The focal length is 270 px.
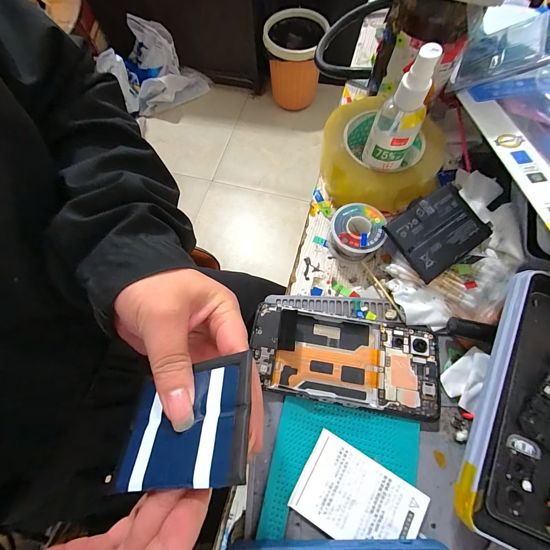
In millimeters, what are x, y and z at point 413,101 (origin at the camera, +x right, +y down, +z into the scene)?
(108, -135, 213)

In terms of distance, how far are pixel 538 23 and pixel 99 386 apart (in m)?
0.576

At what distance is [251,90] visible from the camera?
4.554ft

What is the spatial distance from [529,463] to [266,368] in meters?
0.195

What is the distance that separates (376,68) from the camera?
1.021 feet

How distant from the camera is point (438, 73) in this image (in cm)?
28.0

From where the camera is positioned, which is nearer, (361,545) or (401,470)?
(361,545)

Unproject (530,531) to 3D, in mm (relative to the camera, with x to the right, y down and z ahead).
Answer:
(168, 168, 179)

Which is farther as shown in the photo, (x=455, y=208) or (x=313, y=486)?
(x=455, y=208)

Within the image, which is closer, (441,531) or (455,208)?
(441,531)

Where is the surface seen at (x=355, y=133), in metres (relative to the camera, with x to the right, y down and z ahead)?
(0.094, -0.166, 0.319)

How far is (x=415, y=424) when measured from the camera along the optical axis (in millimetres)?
222

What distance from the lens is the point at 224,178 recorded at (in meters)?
1.237

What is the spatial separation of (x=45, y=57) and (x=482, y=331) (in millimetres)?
408

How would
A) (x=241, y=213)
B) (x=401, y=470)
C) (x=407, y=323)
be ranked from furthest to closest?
(x=241, y=213), (x=407, y=323), (x=401, y=470)

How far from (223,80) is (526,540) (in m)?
1.742

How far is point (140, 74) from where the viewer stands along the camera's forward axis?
127.5cm

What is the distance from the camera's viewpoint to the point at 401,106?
22.3cm

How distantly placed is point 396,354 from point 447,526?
12.6 cm

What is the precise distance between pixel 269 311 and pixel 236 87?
1.530 metres

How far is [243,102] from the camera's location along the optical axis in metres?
1.404

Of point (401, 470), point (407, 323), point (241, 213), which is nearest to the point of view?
point (401, 470)

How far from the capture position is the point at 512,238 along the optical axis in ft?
0.829
